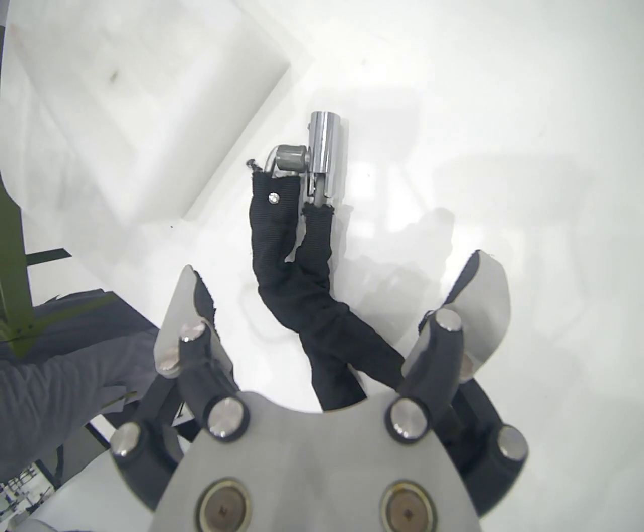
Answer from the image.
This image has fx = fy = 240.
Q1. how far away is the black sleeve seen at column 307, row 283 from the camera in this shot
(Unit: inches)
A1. 6 in.

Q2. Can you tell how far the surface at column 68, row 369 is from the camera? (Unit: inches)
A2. 23 in.

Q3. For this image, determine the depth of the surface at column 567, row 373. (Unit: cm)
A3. 14 cm.

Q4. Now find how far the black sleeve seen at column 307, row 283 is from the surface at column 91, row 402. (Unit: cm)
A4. 91 cm.

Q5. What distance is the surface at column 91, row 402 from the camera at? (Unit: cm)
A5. 65 cm.

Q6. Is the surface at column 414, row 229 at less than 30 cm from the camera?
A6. Yes.

